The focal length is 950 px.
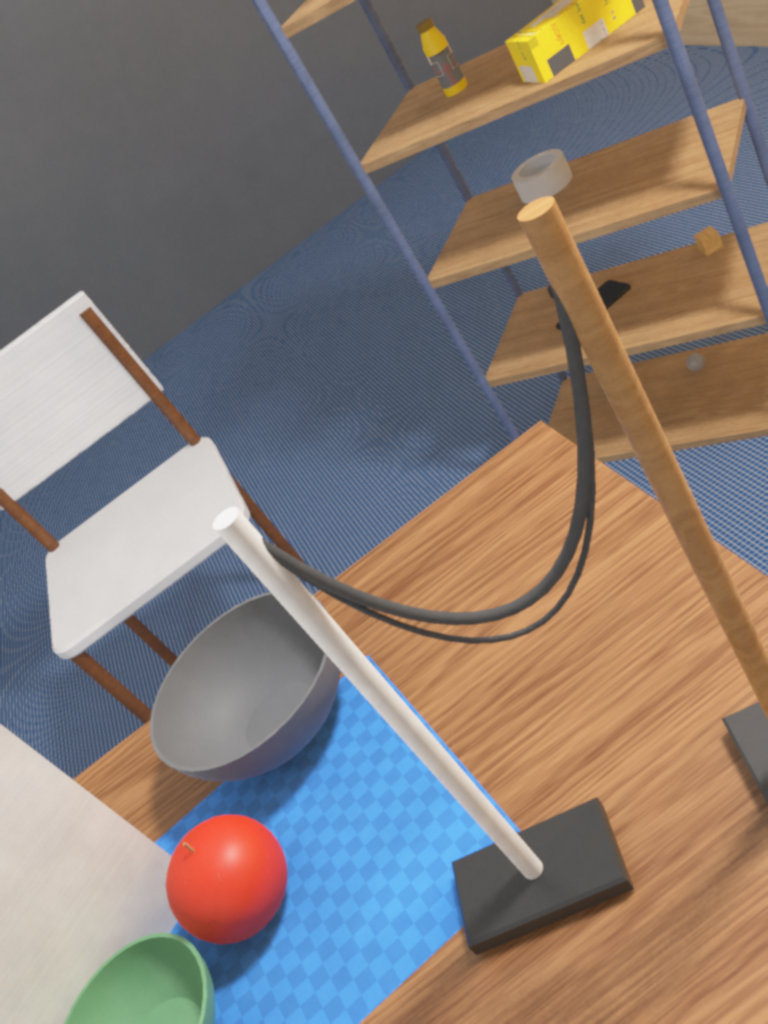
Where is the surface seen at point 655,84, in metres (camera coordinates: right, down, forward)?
(0.955, -1.503, 3.330)

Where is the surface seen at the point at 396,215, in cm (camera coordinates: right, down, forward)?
(5.0, -117.4, 375.1)

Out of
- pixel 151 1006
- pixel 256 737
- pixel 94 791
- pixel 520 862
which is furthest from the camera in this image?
pixel 94 791

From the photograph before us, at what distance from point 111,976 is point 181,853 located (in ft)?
0.351

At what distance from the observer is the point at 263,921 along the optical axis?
0.638 meters

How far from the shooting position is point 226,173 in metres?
3.901

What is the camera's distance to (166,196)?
3.860 m

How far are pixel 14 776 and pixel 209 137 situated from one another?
364.8 centimetres

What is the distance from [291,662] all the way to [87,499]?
2.698 meters

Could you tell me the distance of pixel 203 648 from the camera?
0.845 m

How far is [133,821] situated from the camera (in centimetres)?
81.7

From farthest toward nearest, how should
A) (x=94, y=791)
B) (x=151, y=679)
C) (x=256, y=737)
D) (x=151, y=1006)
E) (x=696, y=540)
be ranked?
(x=151, y=679), (x=94, y=791), (x=256, y=737), (x=151, y=1006), (x=696, y=540)

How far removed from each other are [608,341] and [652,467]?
0.217ft

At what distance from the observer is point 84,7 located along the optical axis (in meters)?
3.484

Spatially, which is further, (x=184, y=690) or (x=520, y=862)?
(x=184, y=690)

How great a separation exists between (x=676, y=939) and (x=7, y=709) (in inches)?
95.72

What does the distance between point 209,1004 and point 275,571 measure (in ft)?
1.133

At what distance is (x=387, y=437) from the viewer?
2.579 meters

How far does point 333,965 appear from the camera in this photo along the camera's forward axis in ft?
2.016

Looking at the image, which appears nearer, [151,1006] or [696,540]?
[696,540]

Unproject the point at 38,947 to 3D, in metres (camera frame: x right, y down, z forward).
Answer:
(-0.231, 0.291, 0.632)

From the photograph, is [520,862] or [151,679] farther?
[151,679]

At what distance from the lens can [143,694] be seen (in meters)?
2.319
